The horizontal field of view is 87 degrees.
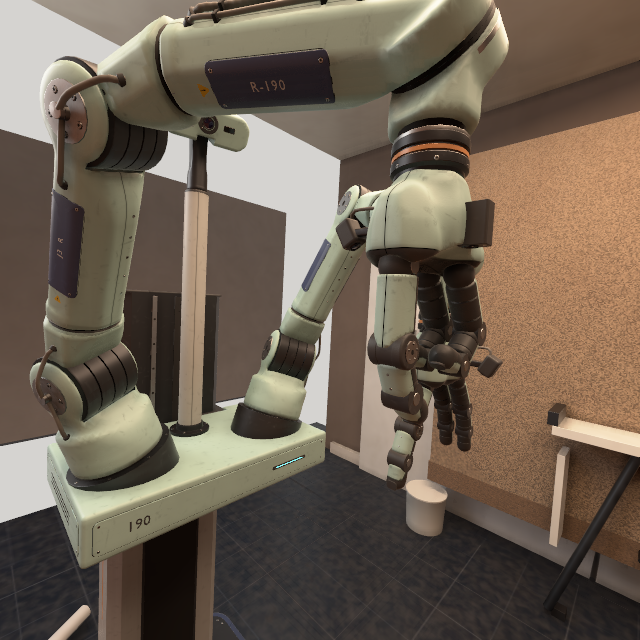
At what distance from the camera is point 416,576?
167.6 cm

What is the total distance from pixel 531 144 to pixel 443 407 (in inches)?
69.58

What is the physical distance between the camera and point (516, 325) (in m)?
1.74

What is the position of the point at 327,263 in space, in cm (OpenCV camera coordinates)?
(1.8, -13.2, 78.1)

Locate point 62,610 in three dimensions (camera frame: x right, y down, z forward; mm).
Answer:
(-1081, 1219, 1404)

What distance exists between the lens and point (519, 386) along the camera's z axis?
5.673 feet

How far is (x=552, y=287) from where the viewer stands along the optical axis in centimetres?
162.8

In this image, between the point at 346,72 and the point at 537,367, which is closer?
the point at 346,72

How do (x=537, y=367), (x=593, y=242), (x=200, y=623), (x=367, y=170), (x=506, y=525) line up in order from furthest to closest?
(x=367, y=170) → (x=506, y=525) → (x=537, y=367) → (x=593, y=242) → (x=200, y=623)

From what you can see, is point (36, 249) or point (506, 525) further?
point (36, 249)

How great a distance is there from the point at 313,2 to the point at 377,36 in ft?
0.22

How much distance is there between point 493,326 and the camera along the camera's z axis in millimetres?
1814

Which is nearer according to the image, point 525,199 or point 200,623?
point 200,623

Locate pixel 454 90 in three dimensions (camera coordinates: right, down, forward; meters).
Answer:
(0.093, -0.158, 0.230)

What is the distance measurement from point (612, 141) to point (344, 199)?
1512mm

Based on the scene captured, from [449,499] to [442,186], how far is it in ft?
8.17

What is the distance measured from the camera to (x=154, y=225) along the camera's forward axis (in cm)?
358.3

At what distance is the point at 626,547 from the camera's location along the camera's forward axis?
1.45 meters

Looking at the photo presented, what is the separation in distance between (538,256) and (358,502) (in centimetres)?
186.4

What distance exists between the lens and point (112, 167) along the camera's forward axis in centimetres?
38.3

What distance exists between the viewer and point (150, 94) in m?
0.32

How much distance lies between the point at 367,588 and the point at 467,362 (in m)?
1.80

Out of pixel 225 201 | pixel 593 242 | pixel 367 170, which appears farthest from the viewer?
pixel 225 201
